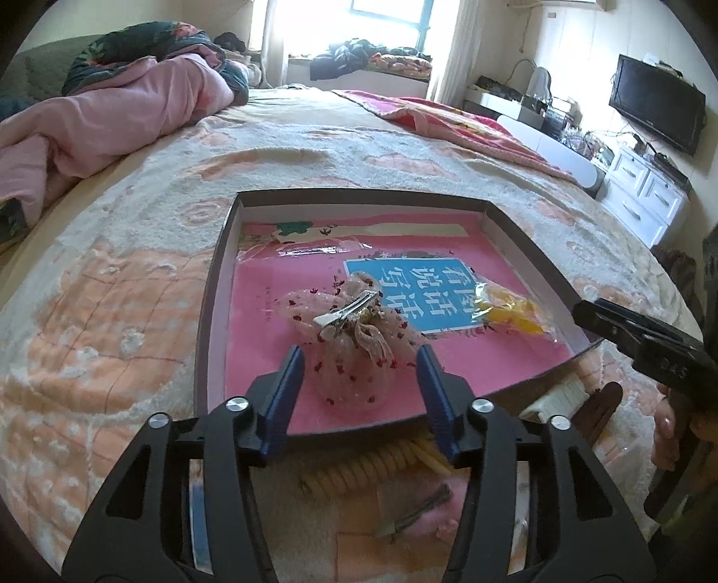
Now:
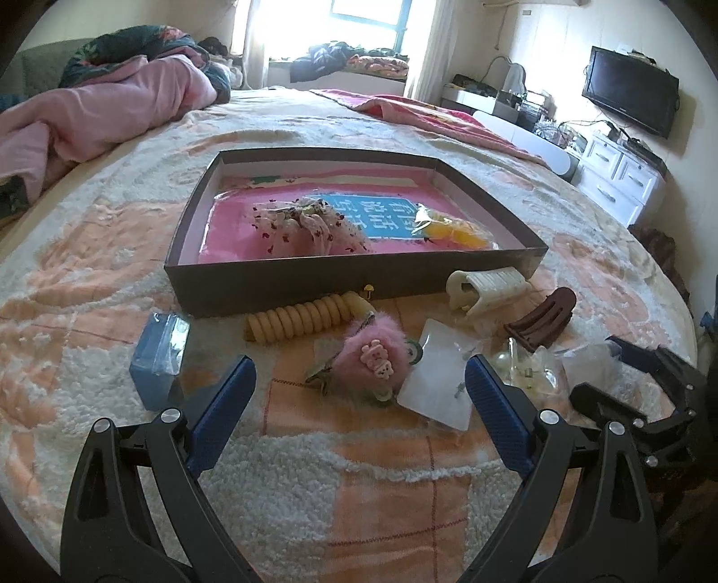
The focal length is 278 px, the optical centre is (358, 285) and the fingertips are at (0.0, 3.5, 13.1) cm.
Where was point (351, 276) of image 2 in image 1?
[422, 424]
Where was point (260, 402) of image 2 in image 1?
[328, 555]
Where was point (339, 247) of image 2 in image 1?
[401, 364]
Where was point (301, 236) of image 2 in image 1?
[359, 359]
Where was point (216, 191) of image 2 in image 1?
[237, 247]
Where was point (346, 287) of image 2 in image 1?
[414, 430]
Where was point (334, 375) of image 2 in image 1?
[405, 535]
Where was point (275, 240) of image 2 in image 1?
[324, 358]
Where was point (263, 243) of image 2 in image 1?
[307, 353]
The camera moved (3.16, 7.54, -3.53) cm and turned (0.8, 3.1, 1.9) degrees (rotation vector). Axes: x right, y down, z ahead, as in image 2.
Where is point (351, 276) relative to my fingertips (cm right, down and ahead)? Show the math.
In image 1: (422, 424)
Lens distortion: too large to triangulate
Depth ≈ 15.8 cm
Right of the camera = (x - centre x) × depth / focal length = (351 - 358) × 15.8 / 278 = -0.4 cm
Down from the camera = (y - centre y) × depth / focal length = (276 - 285) × 15.8 / 278 = -0.5 cm
From the fingertips = (right, down, depth) - fingertips = (-0.4, -0.5, 15.8) - (0.0, 3.5, 13.1) = (-0.4, -4.0, 2.7) cm
Between the fingers? no
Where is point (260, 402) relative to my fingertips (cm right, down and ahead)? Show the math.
In image 1: (328, 555)
Lens distortion: too large to triangulate
Depth ≈ 11.5 cm
Right of the camera ≈ -4.5 cm
Down from the camera ≈ 5.4 cm
From the fingertips = (right, down, depth) - fingertips = (-4.5, 5.4, 11.5) - (0.0, 3.5, 13.1) = (-4.5, 1.9, -1.6) cm
Between the fingers? maybe
